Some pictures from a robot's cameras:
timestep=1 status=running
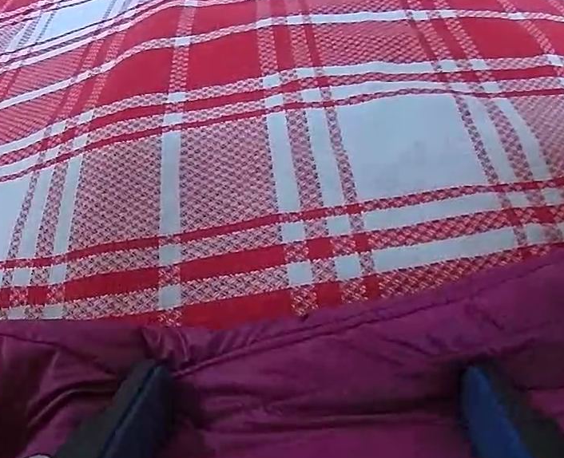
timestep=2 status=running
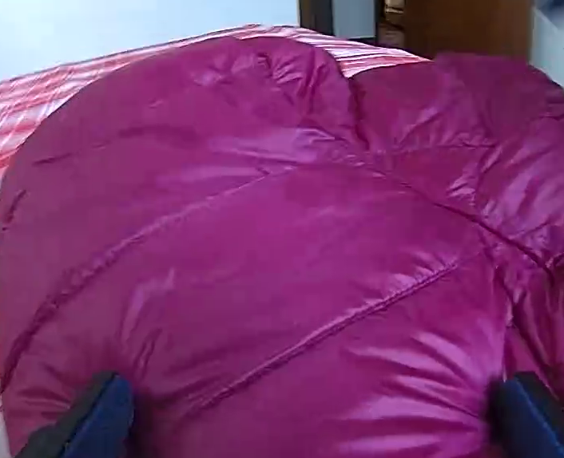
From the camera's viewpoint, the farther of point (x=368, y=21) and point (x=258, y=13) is point (x=368, y=21).
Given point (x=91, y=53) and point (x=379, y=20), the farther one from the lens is point (x=379, y=20).
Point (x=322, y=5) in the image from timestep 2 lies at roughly 3927 mm from the camera.
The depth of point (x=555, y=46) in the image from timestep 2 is 1966 mm.
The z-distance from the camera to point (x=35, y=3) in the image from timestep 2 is 1786 mm.
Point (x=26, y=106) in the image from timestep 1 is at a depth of 206 mm.
